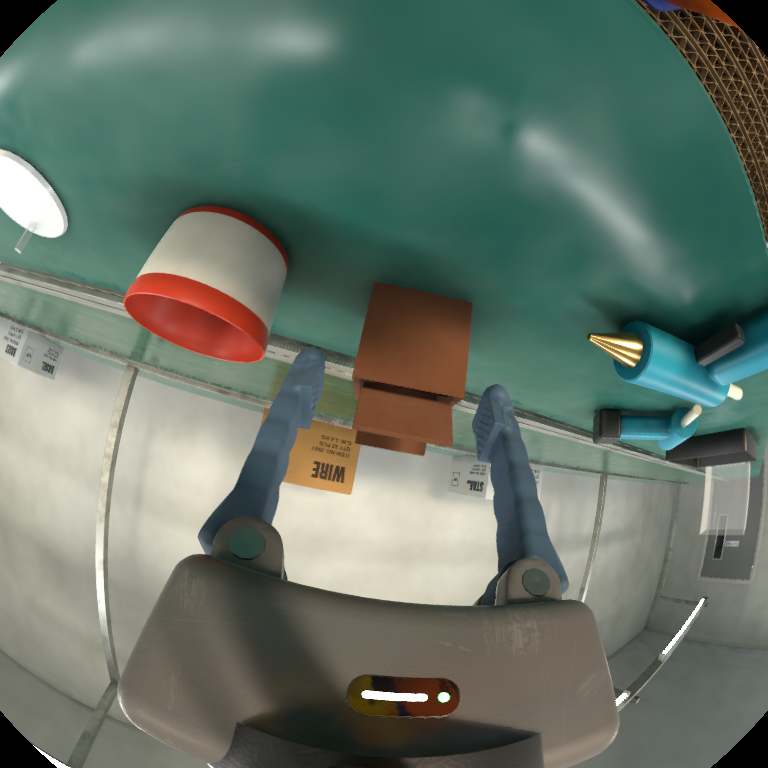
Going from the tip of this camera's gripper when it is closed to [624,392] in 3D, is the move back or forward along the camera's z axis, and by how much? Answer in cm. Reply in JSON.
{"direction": "forward", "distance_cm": 6.9}

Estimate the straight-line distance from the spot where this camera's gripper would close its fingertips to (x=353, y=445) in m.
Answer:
0.74

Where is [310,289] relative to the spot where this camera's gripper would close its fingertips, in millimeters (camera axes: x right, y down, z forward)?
(-60, -67, 15)

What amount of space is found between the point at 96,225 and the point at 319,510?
1276 mm

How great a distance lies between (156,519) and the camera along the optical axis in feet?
3.10

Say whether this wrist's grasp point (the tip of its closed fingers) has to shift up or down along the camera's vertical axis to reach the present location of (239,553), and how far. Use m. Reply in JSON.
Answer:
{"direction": "down", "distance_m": 0.036}

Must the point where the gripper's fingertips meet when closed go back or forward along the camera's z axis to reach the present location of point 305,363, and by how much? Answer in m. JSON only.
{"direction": "back", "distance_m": 0.021}

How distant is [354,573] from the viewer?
1.20 meters

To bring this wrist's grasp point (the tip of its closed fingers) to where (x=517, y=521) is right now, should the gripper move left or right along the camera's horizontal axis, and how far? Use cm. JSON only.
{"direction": "right", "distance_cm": 3.5}

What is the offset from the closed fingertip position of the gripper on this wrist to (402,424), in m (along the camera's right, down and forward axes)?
(-0.002, 0.015, -0.034)

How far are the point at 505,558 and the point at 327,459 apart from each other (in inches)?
31.65

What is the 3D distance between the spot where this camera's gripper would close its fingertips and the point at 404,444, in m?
0.04

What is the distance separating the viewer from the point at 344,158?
9.2 cm

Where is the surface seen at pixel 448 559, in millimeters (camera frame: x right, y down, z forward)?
(335, 910, 1372)

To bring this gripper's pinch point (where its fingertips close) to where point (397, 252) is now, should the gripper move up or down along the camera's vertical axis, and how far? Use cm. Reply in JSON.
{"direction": "up", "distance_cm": 7.0}

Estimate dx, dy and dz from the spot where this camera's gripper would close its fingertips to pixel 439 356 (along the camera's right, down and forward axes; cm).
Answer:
(1.9, -1.9, -1.5)

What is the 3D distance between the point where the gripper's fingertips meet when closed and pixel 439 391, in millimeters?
27

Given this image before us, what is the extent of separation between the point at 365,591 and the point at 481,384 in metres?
1.33

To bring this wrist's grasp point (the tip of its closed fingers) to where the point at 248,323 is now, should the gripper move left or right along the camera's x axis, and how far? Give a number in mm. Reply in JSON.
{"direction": "left", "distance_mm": 73}

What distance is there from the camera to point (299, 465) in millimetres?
816
